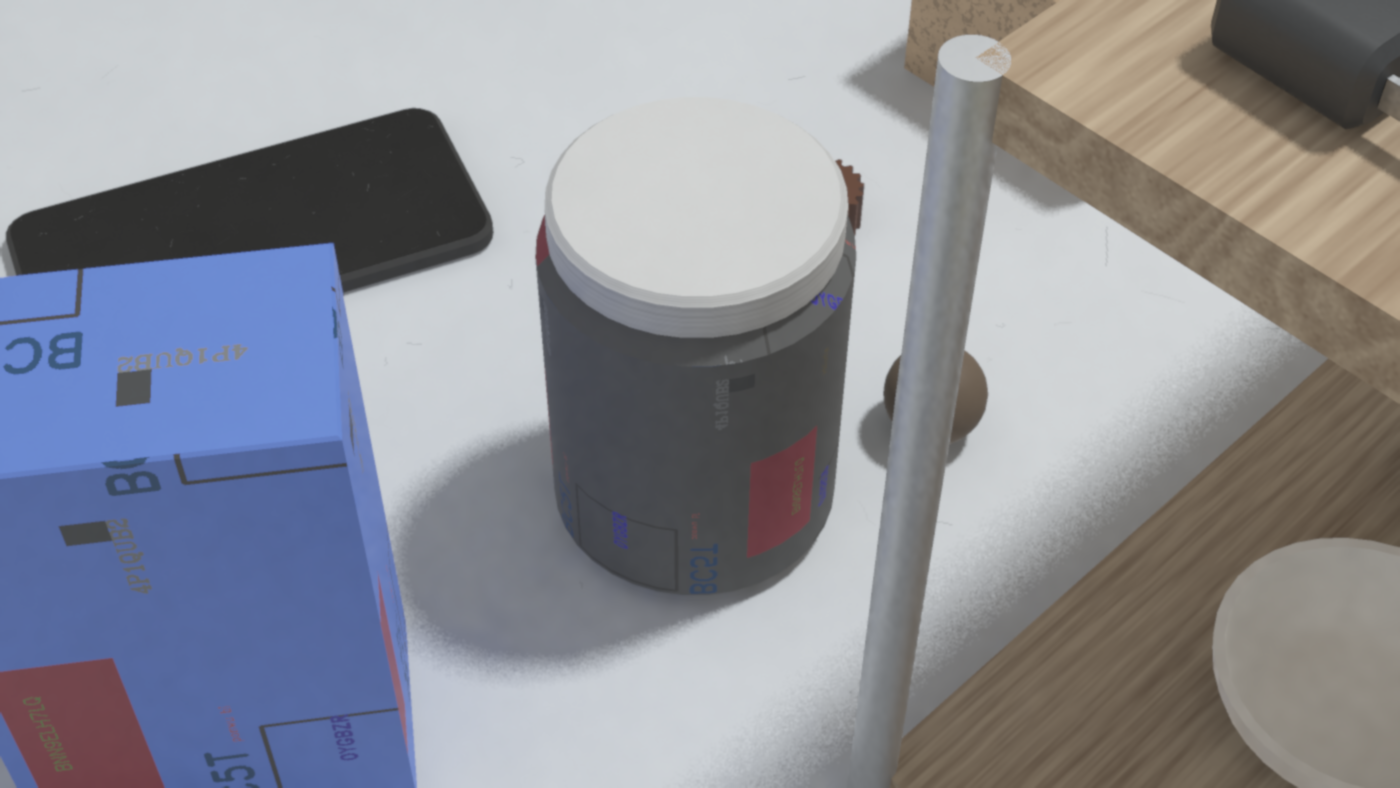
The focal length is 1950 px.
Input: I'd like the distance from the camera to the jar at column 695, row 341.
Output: roughly 49.3 cm
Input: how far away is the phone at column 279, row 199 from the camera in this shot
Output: roughly 67.3 cm
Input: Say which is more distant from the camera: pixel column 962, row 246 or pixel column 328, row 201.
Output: pixel column 328, row 201
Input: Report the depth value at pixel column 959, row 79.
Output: roughly 33.7 cm
